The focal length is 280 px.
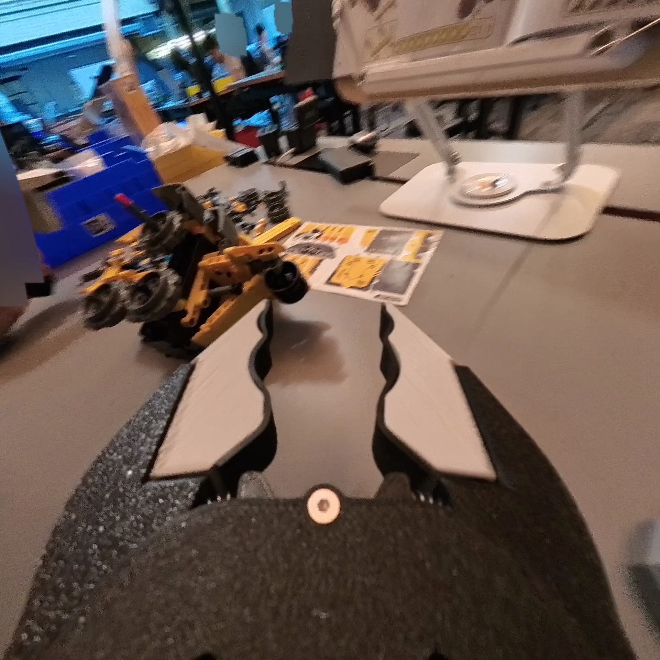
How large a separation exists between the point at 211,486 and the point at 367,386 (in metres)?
0.152

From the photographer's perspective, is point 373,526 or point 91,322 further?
point 91,322

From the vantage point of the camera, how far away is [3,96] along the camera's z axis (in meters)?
4.035

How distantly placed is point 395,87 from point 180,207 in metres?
0.227

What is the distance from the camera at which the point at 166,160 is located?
0.704 meters

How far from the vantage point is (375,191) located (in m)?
0.426

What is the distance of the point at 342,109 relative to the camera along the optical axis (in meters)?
2.295

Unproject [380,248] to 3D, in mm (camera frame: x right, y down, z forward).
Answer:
(59, -95, 320)

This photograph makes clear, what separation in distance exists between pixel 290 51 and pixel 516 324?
43.1 cm

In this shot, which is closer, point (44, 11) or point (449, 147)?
point (449, 147)

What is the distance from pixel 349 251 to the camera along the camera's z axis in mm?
329

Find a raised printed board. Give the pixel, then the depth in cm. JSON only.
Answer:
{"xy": [500, 46], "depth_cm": 19.8}

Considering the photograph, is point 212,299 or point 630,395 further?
point 212,299

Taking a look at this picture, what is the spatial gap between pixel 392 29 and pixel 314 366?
1.012 feet

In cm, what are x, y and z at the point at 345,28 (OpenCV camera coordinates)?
(1.7, -31.2, 28.7)

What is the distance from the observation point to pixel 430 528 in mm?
49

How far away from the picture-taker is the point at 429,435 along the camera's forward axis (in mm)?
69

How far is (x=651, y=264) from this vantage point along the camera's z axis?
22.0cm
